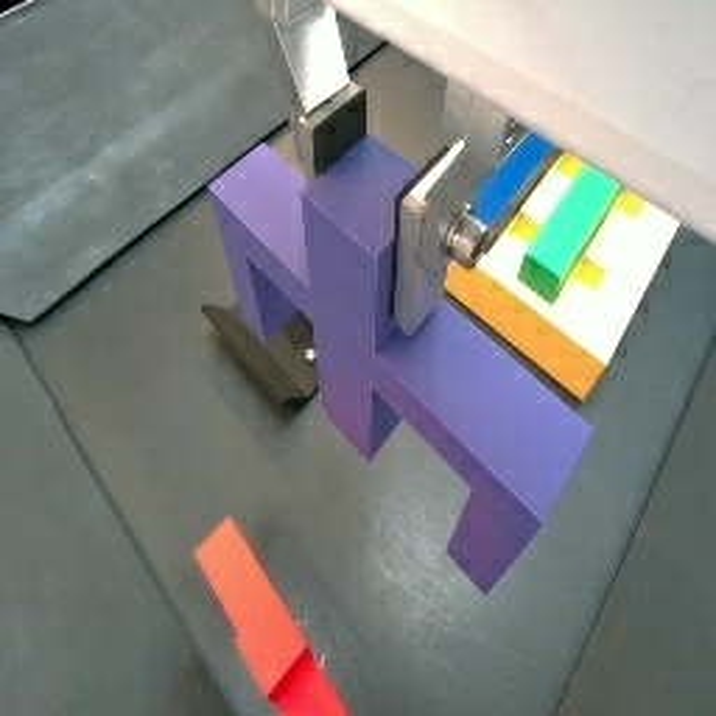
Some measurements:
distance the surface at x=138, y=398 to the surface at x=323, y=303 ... 35 centimeters
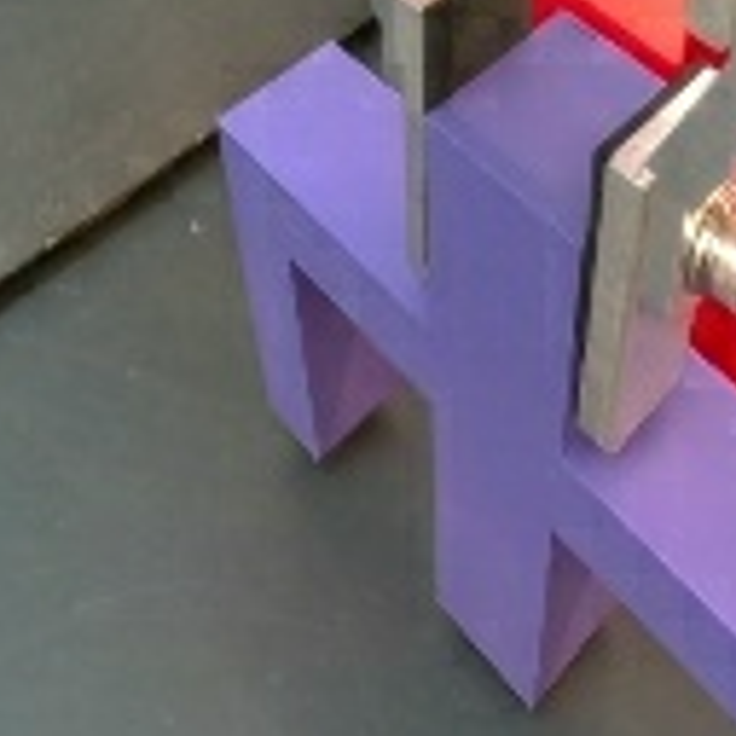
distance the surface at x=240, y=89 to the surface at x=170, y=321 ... 7 centimeters
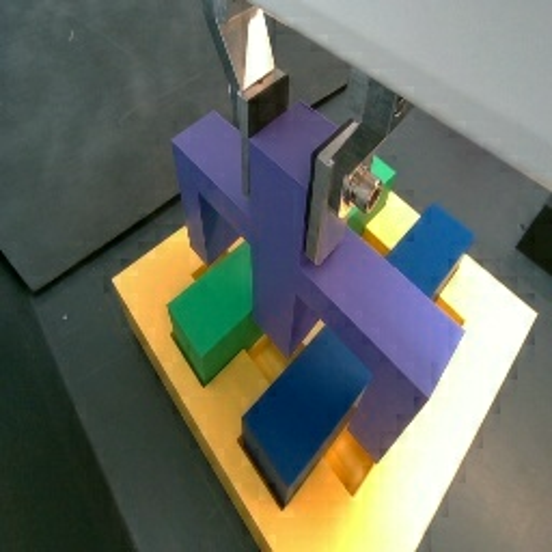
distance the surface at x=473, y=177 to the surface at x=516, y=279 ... 12 centimeters
